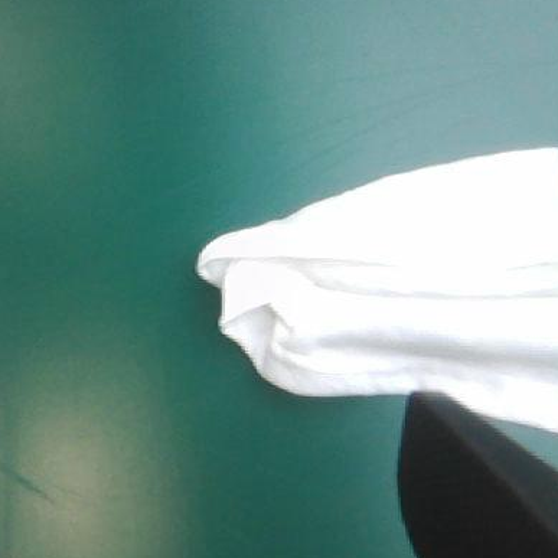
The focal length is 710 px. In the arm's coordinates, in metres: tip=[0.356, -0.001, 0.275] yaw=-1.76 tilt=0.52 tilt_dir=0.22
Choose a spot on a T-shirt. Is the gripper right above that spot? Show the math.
T-shirt: at (443, 306)
Where the gripper would land: (281, 375)
Error right in the image ≈ 0.065 m
Error up in the image ≈ 0.026 m
Image right, in the arm's axes = (cos(yaw), sin(yaw)) = (cos(-1.76), sin(-1.76)) = (-0.188, -0.982)
Image up, in the arm's axes = (-sin(yaw), cos(yaw)) = (0.982, -0.188)
Move = error right × image right + error up × image up = 0.065 × (-0.188, -0.982) + 0.026 × (0.982, -0.188) = (0.013, -0.069) m
New position = tip + move = (0.356, -0.001) + (0.013, -0.069) = (0.369, -0.070) m
Distance to move = √(0.013² + (-0.069)²) = 0.070 m
Lined up (within 0.02 m)? 0.070 ≥ 0.02, so no
